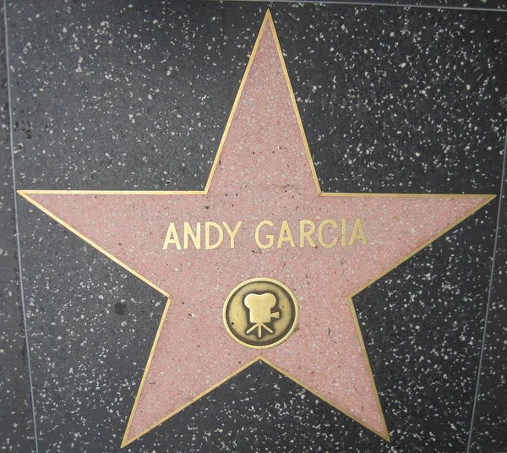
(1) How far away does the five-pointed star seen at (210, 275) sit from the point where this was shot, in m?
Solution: It's 1.148 m away.
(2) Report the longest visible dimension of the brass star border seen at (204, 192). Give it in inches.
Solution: Roughly 32.7 in at its longest.
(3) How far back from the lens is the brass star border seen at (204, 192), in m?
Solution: Roughly 1.131 m.
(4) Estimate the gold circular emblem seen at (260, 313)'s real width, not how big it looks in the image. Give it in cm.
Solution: Probably around 14.7 cm.
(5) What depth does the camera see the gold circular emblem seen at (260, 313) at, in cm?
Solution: Around 115.8 cm.
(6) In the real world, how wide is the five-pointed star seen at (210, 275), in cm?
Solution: I'd estimate 75.1 cm.
